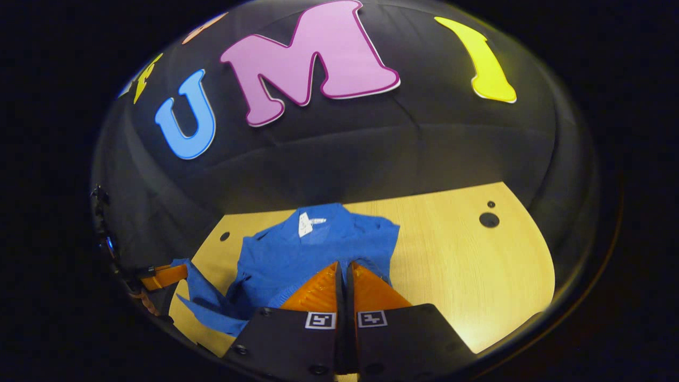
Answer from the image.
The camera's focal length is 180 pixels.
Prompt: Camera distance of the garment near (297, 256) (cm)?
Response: 35.9 cm.

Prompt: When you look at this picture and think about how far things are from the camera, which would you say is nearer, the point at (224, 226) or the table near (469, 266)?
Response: The table near (469, 266).

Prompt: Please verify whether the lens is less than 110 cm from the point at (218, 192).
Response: Yes.

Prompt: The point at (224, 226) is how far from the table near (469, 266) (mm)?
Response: 795 mm.

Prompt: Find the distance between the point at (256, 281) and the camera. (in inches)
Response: 12.1 in.

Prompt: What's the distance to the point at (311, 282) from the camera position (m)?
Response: 0.103 m.

